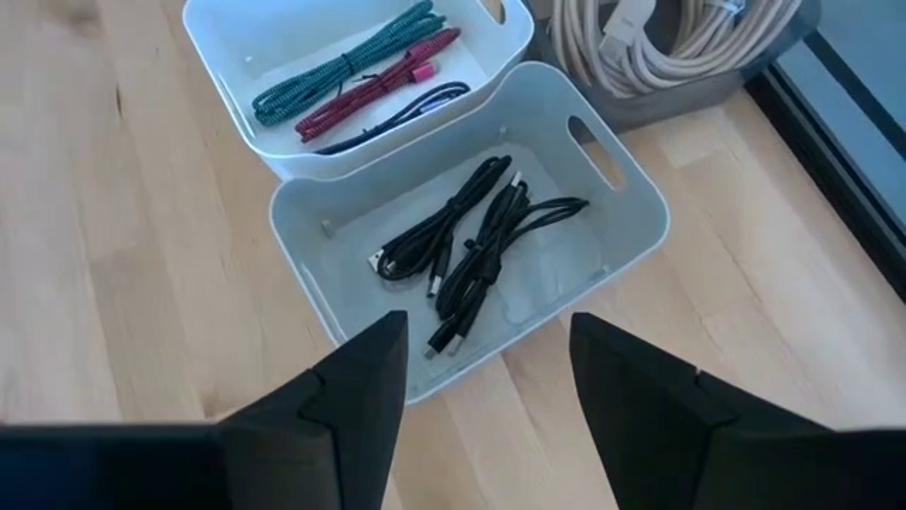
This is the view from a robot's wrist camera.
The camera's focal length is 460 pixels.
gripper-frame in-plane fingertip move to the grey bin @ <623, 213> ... 10 centimetres to the right, 2 centimetres down
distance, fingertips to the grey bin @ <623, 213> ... 21 centimetres
